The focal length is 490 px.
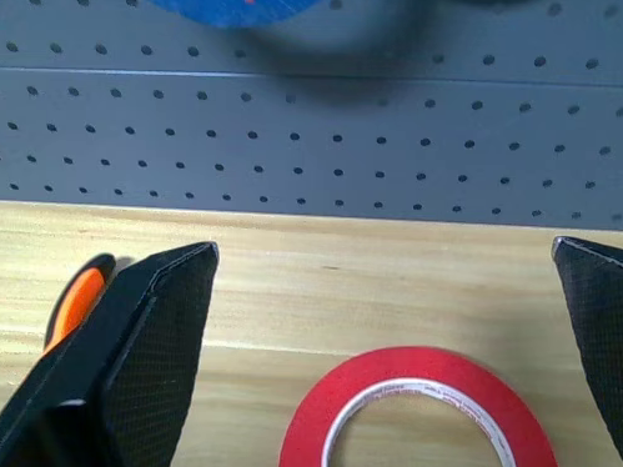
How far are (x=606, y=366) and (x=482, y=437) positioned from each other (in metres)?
0.15

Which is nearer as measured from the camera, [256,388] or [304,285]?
[256,388]

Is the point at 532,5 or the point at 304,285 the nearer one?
the point at 532,5

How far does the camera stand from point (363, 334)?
252 millimetres

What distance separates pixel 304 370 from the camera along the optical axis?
241mm

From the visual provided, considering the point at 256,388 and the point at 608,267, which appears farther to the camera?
the point at 256,388

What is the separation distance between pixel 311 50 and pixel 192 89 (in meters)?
0.07

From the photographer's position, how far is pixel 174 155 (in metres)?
0.30

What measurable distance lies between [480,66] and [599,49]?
0.06m

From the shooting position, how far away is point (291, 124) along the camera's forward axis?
10.81 inches

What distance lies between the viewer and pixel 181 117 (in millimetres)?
279

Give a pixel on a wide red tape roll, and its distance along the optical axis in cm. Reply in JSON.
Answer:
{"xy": [422, 453], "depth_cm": 20.8}

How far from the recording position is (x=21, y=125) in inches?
11.64

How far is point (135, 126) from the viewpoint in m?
0.29

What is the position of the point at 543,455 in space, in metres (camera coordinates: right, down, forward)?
(0.094, 0.090, 0.195)

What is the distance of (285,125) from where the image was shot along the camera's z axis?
27.5cm

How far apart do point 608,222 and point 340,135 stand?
0.18 metres

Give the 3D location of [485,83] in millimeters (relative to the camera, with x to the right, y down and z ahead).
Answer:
(87, -76, 242)
